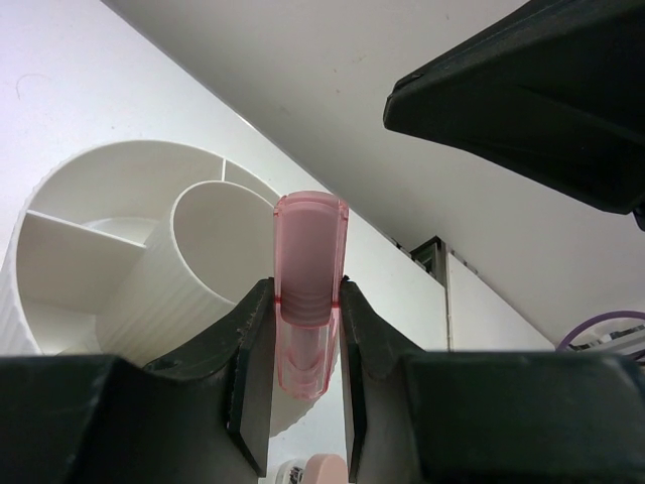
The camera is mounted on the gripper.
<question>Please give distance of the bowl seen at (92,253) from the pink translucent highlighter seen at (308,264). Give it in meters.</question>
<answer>0.083 m</answer>
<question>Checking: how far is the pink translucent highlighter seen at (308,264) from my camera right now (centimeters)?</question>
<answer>14.1 cm</answer>
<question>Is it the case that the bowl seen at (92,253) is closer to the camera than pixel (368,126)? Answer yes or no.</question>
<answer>yes</answer>
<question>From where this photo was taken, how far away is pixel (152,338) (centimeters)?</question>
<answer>15.9 cm</answer>
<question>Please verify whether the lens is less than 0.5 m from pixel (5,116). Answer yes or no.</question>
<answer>yes</answer>
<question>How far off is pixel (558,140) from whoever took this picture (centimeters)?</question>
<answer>12.0 cm</answer>
